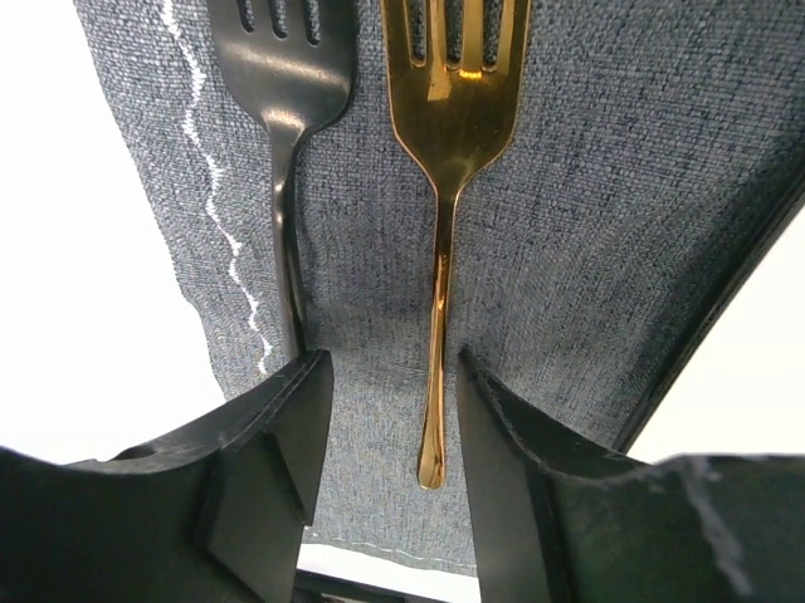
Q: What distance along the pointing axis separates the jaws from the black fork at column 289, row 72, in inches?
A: 0.4 inches
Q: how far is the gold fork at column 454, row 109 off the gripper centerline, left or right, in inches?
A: right 0.5 inches
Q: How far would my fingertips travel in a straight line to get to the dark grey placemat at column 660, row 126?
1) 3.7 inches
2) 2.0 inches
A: 1
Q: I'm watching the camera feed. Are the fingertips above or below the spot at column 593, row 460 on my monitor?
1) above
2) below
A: 1
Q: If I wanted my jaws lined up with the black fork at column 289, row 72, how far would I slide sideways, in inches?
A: left 0.7 inches
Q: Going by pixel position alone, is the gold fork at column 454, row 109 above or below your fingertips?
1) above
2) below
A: 1
